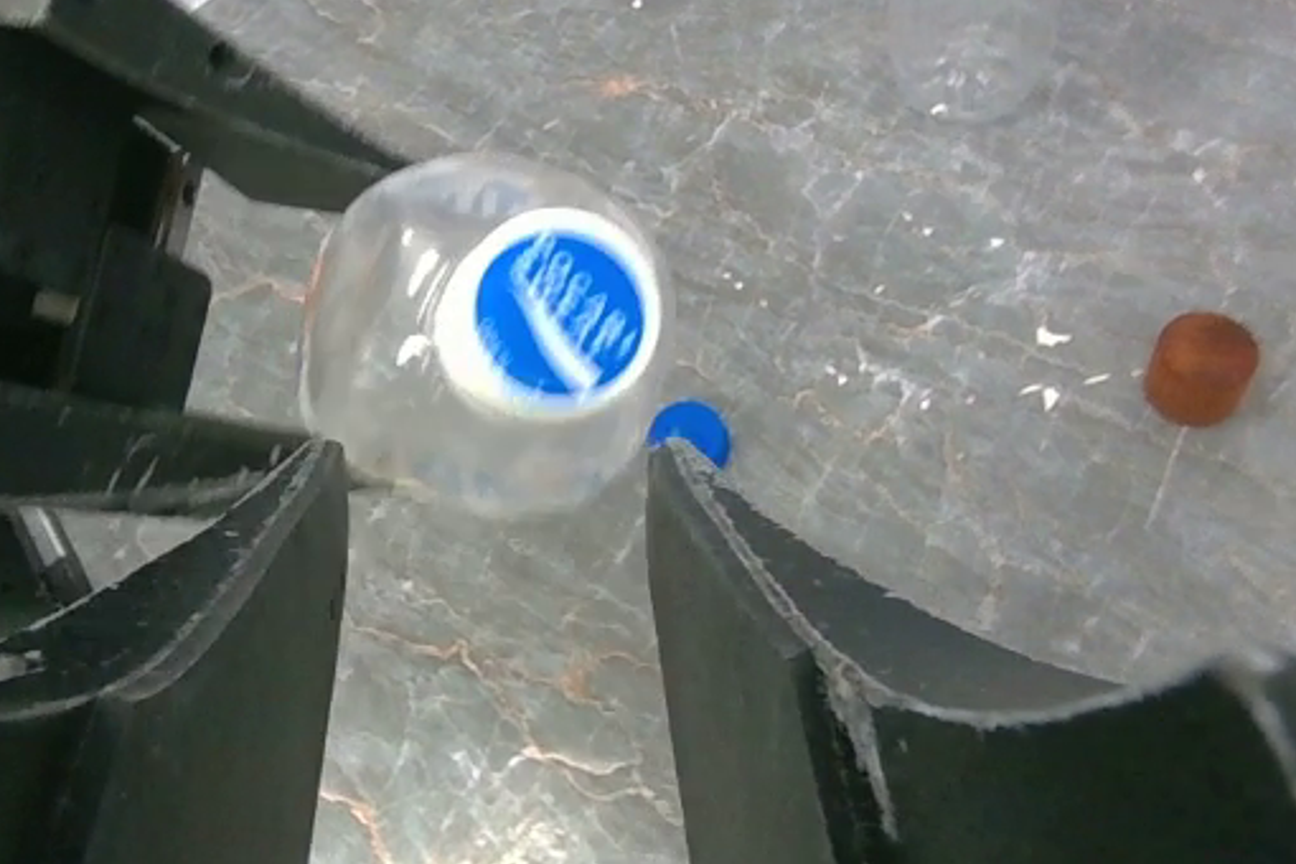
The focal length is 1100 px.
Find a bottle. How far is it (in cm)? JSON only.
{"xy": [486, 298], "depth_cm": 14.9}
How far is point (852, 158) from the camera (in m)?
0.469
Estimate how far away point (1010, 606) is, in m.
0.359
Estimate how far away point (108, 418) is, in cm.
20.0
